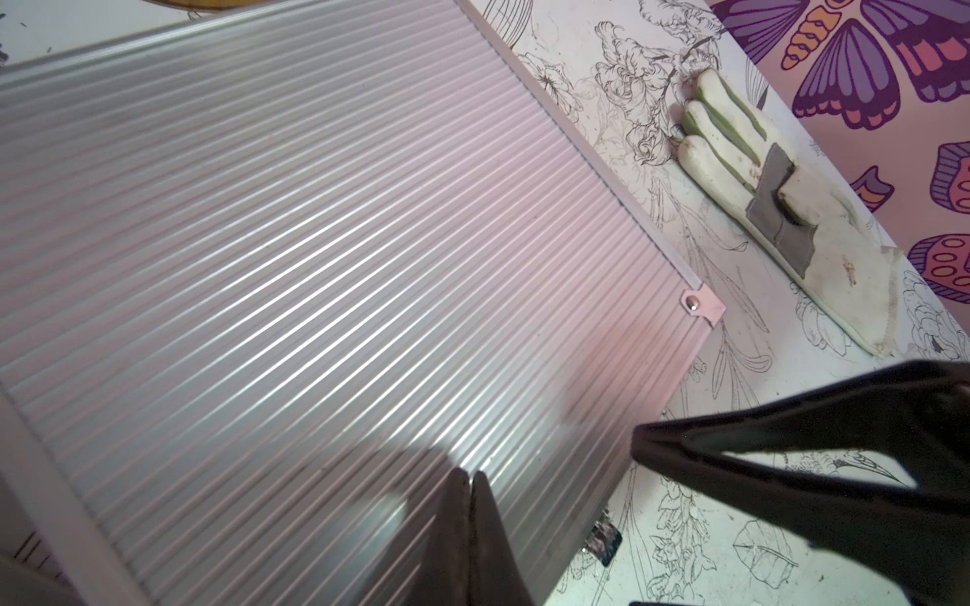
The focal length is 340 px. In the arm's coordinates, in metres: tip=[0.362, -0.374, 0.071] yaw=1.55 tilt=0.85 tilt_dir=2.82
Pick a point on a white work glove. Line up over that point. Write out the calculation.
White work glove: pixel (735, 154)
Where the gripper would land: (471, 489)
Error right in the picture ≈ 0.259 m
Error up in the picture ≈ 0.219 m
Picture right, in the arm's axes = (cos(yaw), sin(yaw)) = (cos(1.55), sin(1.55)) = (0.021, 1.000)
Picture up, in the arm's axes = (-sin(yaw), cos(yaw)) = (-1.000, 0.021)
Move = error right × picture right + error up × picture up = 0.259 × (0.021, 1.000) + 0.219 × (-1.000, 0.021) = (-0.214, 0.264) m
New position = tip + move = (0.362, -0.374) + (-0.214, 0.264) = (0.148, -0.110) m
Distance to move = √((-0.214)² + 0.264²) = 0.340 m
Lined up before the move (within 0.02 m)? 0.340 ≥ 0.02, so no
